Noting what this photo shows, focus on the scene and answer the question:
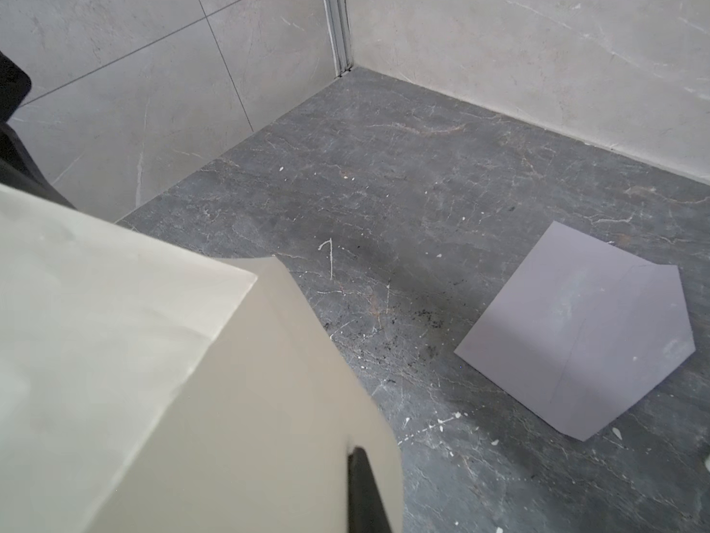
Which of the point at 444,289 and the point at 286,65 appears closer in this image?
the point at 444,289

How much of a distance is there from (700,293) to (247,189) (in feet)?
2.016

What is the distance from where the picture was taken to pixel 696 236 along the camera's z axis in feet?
1.242

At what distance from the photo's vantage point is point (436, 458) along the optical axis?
29.2cm

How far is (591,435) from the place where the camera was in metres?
0.285

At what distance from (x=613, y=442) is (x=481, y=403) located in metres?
0.107

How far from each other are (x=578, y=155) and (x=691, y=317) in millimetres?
251

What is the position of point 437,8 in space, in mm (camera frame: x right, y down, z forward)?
(144, -424, 586)

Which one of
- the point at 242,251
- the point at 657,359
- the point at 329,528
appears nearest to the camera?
the point at 329,528

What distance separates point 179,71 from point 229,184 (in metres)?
0.231

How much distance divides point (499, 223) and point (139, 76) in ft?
2.131

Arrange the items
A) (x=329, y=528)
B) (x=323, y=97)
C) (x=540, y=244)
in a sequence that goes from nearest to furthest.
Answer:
(x=329, y=528)
(x=540, y=244)
(x=323, y=97)

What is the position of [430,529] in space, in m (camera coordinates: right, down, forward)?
(0.062, 0.204, 0.264)

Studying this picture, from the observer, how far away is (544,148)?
0.504 meters

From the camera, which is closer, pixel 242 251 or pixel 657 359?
pixel 657 359

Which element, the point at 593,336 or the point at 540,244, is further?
the point at 540,244

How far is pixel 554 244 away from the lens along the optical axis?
0.402m

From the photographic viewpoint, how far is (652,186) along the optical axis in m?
0.429

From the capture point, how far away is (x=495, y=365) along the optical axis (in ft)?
1.086

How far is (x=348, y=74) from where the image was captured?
2.504 feet

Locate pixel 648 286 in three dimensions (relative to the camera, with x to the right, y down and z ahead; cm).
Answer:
(31.4, 2.1, 35.2)

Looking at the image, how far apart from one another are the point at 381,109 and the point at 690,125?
1.485ft

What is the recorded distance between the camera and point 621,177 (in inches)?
17.55
